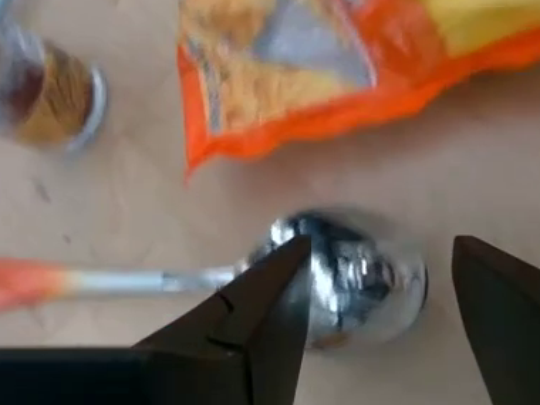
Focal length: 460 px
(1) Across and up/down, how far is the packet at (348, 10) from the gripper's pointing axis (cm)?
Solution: left by 0.7, up by 5.4
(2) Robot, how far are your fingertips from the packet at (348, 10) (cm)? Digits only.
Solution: 6.4
